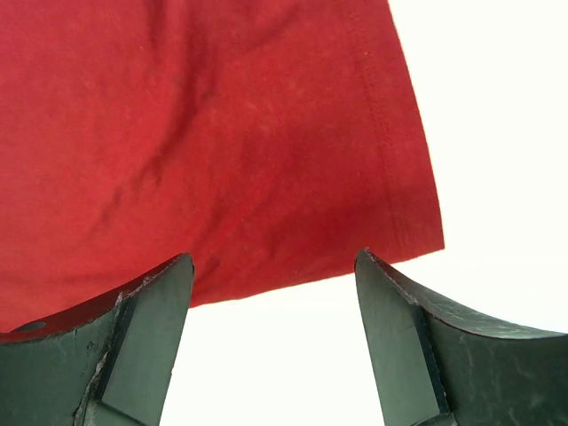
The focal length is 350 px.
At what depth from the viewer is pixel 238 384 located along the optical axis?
0.264 metres

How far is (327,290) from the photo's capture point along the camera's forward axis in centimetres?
23.1

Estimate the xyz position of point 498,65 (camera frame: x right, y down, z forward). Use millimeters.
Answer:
(112, -79, 183)

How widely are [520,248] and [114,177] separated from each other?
0.261 m

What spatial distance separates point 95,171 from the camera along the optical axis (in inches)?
9.61

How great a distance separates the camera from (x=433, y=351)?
0.236 feet

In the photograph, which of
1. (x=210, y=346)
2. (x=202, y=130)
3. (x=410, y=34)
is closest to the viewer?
(x=410, y=34)

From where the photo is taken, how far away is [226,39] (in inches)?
8.01

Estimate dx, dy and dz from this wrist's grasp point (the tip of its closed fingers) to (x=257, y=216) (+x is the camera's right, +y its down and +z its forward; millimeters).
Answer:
(-13, -18, 76)

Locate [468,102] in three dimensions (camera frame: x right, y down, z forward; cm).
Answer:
(9.9, -6.2, 19.0)

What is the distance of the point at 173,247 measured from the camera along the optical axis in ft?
0.799

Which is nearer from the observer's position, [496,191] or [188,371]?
[496,191]

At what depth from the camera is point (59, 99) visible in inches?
9.33

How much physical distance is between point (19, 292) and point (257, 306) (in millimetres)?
199

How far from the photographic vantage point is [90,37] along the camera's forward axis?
0.725 ft

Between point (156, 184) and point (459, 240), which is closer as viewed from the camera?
point (459, 240)

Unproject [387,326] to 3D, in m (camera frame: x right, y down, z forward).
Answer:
(0.030, 0.033, 0.104)

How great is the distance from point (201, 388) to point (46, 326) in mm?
226

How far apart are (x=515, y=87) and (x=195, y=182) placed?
0.629ft

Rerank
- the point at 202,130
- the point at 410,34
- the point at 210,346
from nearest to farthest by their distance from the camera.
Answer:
the point at 410,34 → the point at 202,130 → the point at 210,346

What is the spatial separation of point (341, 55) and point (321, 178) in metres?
0.070

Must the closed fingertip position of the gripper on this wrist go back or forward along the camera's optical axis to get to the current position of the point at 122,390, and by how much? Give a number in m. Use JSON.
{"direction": "back", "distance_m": 0.064}

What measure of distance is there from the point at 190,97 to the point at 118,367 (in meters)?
0.174

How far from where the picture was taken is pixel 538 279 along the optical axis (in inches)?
7.98

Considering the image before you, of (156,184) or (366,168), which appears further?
(156,184)

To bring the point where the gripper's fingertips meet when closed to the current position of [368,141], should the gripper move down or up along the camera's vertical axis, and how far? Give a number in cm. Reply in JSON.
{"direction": "up", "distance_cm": 6.2}

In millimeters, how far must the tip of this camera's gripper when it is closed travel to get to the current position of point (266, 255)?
81
